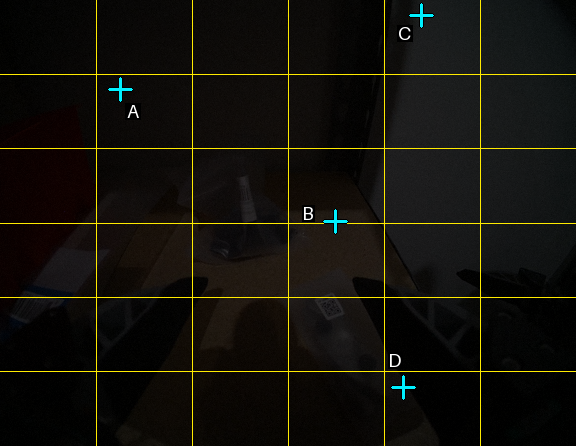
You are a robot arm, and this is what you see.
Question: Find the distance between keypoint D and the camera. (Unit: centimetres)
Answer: 12.0 cm

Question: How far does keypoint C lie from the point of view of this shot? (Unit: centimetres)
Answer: 21.8 cm

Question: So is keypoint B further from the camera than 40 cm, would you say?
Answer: no

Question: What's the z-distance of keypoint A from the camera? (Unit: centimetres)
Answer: 24.3 cm

